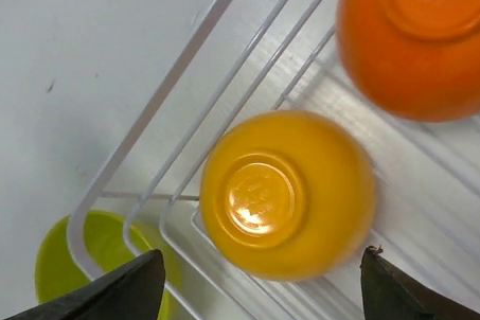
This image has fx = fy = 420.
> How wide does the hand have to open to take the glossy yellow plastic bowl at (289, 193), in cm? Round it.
10 cm
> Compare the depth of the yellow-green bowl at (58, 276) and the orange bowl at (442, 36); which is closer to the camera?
The orange bowl
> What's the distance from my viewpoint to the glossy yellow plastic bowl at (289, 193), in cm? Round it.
21 cm
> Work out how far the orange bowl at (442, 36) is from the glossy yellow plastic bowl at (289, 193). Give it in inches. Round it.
4 in
